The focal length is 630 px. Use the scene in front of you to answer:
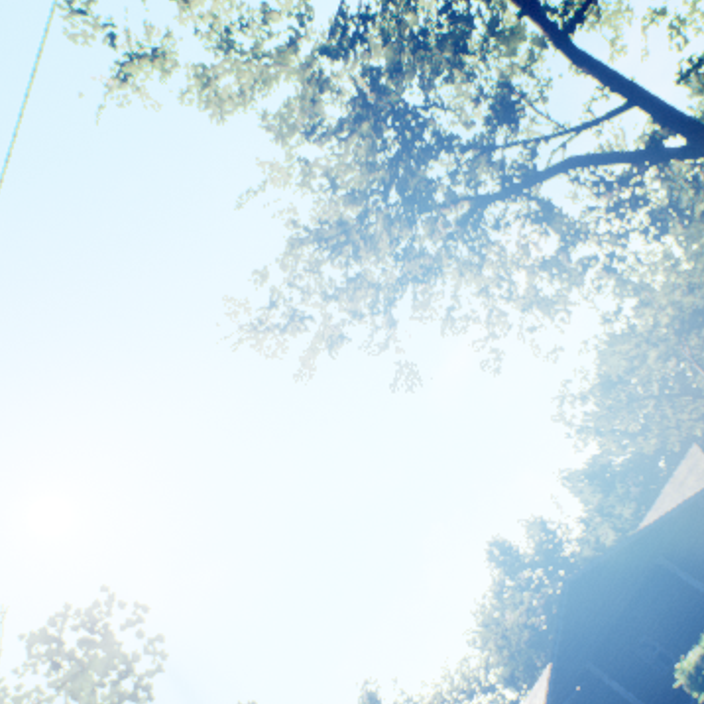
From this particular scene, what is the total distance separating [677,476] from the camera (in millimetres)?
28702

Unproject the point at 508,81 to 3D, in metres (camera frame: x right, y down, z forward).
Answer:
(5.22, -8.50, 21.86)

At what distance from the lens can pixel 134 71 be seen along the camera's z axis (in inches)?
631

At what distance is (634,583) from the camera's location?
21080mm

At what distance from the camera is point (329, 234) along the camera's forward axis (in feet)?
61.6

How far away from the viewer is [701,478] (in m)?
25.2

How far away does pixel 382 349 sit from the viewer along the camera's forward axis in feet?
60.2

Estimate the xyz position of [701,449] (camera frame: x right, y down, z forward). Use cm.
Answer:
(1737, 494, 2955)

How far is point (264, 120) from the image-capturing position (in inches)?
678

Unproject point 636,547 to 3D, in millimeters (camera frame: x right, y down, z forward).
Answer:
(10352, 7149, 21220)

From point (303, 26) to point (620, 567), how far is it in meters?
19.7

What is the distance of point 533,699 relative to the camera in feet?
102

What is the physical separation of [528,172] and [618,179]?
3.62 metres

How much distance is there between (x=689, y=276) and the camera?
153ft
